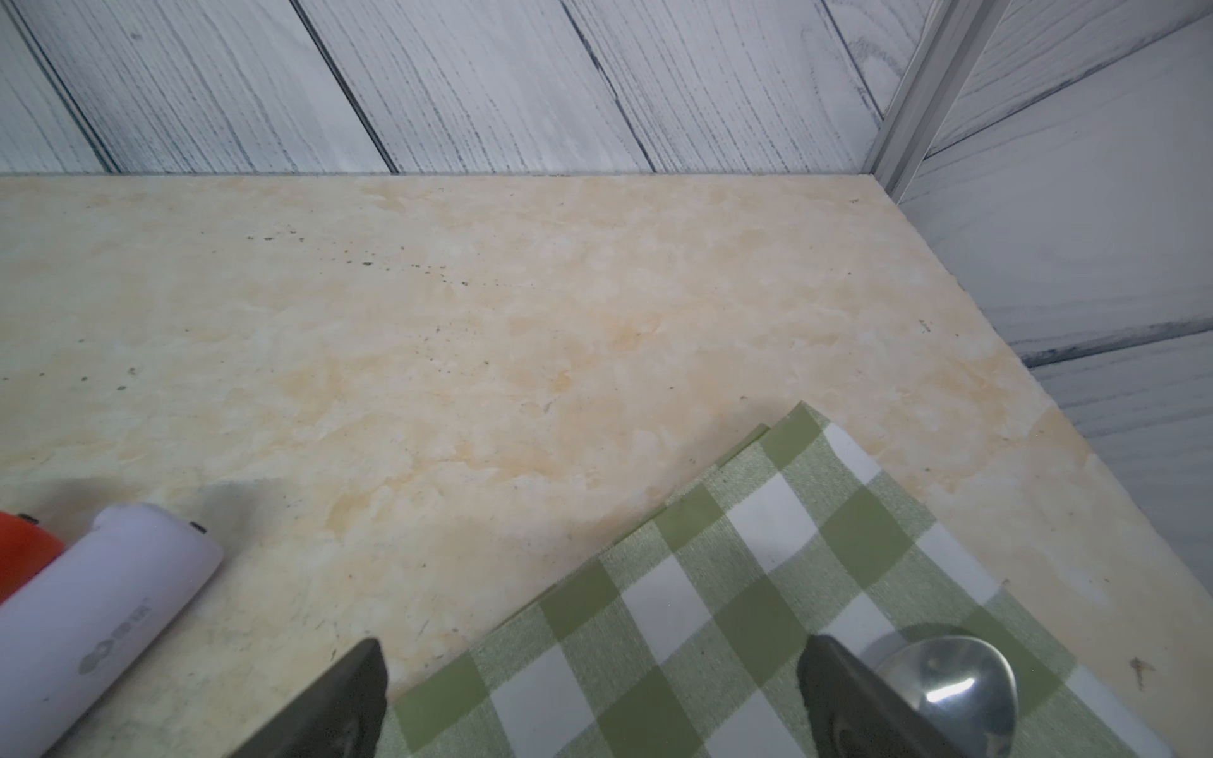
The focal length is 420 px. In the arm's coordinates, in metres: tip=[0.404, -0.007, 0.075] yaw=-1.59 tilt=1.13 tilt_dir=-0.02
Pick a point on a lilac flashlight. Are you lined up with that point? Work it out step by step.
Lilac flashlight: pixel (98, 603)
Where the gripper would land, going straight down: (598, 679)
Offset right in the image ≈ -0.159 m
Offset up in the image ≈ 0.016 m
Image right, in the arm's axes = (cos(yaw), sin(yaw)) = (cos(-1.59), sin(-1.59)) = (-0.019, -1.000)
Image up, in the arm's axes = (-sin(yaw), cos(yaw)) = (1.000, -0.019)
Move = offset right × image right + offset up × image up = -0.159 × (-0.019, -1.000) + 0.016 × (1.000, -0.019) = (0.019, 0.159) m
Target = tip + move = (0.404, -0.007) + (0.019, 0.159) = (0.423, 0.152) m
Distance to move = √(0.019² + 0.159²) = 0.160 m
Lined up (within 0.02 m)? 0.160 ≥ 0.02, so no
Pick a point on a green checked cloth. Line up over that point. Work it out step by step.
Green checked cloth: pixel (754, 590)
Where the gripper would land, going straight down: (598, 679)
Offset right in the image ≈ 0.054 m
Offset up in the image ≈ 0.027 m
Image right, in the arm's axes = (cos(yaw), sin(yaw)) = (cos(-1.59), sin(-1.59)) = (-0.019, -1.000)
Image up, in the arm's axes = (-sin(yaw), cos(yaw)) = (1.000, -0.019)
Move = offset right × image right + offset up × image up = 0.054 × (-0.019, -1.000) + 0.027 × (1.000, -0.019) = (0.026, -0.055) m
Target = tip + move = (0.404, -0.007) + (0.026, -0.055) = (0.430, -0.062) m
Distance to move = √(0.026² + (-0.055)²) = 0.061 m
Already lined up (within 0.02 m)? 0.061 ≥ 0.02, so no
